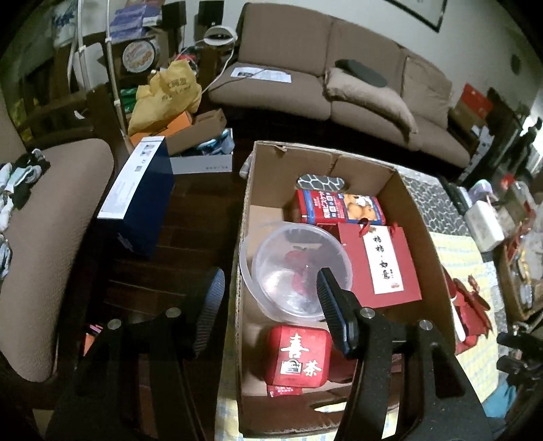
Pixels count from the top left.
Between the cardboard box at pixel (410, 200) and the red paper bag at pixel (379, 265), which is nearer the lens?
the red paper bag
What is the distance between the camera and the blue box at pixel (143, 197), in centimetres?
roughly 59.6 centimetres
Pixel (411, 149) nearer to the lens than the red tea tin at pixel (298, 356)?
no
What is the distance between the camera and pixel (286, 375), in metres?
roughly 0.178 metres
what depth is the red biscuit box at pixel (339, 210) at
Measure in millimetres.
roughly 321 millimetres
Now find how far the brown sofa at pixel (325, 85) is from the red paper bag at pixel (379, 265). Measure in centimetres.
roughly 103.8 centimetres
